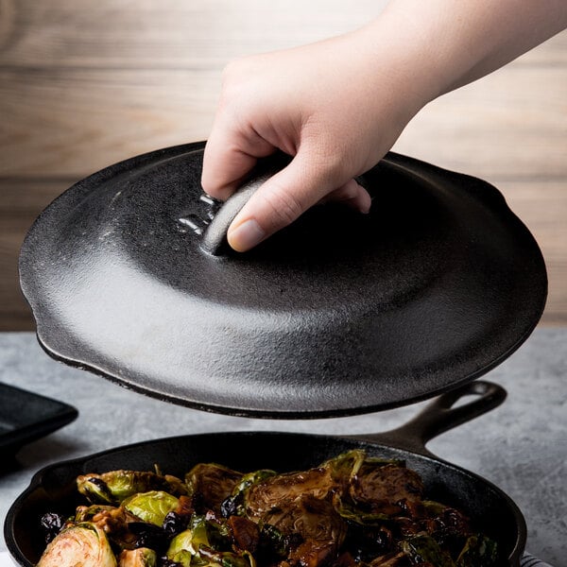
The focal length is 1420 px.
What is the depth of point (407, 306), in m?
0.549
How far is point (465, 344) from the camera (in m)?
0.548
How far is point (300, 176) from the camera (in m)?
0.552
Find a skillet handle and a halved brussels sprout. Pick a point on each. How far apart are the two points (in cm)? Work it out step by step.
Skillet handle: pixel (441, 417), depth ~ 76.9 cm
Halved brussels sprout: pixel (125, 485), depth ~ 66.8 cm
Gap in the image plane ~ 16.2 cm
Depth gap = 76.9 - 66.8 = 10.1 cm
Distance = sqrt(gap in the image plane**2 + depth gap**2) = sqrt(16.2**2 + 10.1**2) = 19.1 cm
